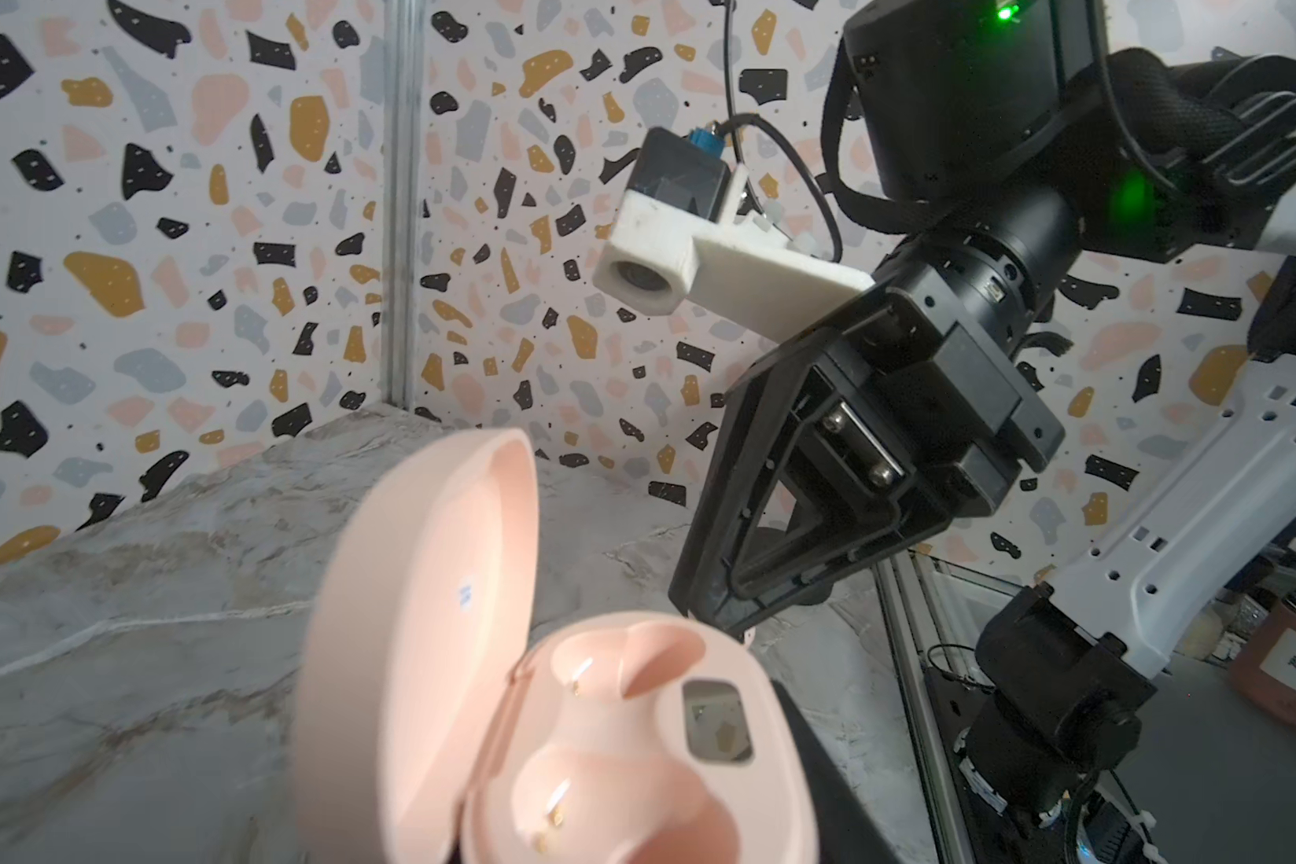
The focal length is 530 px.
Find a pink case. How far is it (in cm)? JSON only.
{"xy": [598, 763], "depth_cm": 6.7}
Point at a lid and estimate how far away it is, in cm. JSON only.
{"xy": [384, 787], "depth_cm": 5.5}
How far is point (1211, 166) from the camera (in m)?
0.176
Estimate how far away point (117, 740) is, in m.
0.312
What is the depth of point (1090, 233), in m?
0.203
